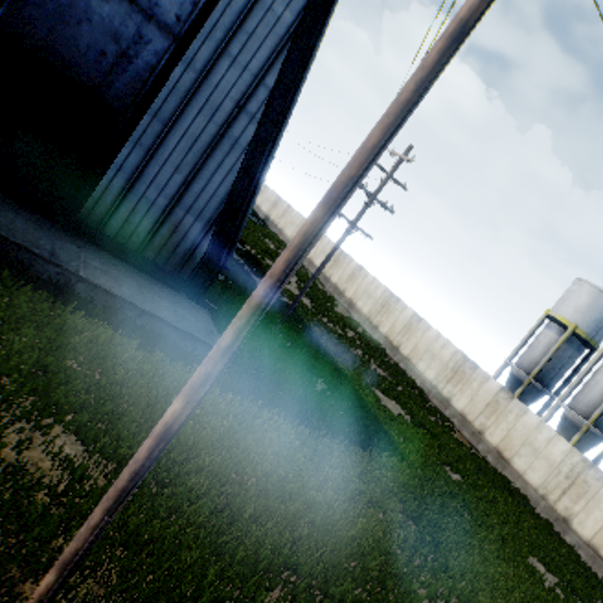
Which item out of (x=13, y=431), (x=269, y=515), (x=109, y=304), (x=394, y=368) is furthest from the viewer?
(x=394, y=368)

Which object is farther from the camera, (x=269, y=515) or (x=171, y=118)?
(x=171, y=118)

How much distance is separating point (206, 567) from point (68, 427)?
3.29m

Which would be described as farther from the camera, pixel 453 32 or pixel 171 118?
pixel 171 118

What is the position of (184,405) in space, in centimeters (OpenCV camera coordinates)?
(-112, 104, 585)

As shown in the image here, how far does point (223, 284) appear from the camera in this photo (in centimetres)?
2643

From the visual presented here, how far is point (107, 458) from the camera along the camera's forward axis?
9.97m

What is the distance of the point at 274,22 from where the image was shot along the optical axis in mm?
17328

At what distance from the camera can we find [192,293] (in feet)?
64.4

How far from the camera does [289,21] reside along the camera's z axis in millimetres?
17423

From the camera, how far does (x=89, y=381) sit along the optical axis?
11.4 meters

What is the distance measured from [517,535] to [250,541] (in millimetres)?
14791

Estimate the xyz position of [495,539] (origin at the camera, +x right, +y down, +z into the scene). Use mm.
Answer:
(6679, 8189, 19135)

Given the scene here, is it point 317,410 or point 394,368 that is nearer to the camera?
point 317,410

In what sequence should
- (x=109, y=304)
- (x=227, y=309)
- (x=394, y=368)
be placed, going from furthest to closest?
(x=394, y=368) → (x=227, y=309) → (x=109, y=304)

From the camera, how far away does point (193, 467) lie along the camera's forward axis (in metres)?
11.1

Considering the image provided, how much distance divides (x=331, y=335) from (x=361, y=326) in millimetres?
13643

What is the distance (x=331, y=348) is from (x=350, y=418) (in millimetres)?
8985

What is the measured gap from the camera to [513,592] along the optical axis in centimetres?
1509

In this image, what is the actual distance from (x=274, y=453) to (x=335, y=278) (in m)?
40.6

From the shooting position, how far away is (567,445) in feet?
91.7

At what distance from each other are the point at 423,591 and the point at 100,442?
8.10m

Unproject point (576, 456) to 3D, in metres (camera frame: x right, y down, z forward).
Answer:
(13.51, 7.66, 27.26)
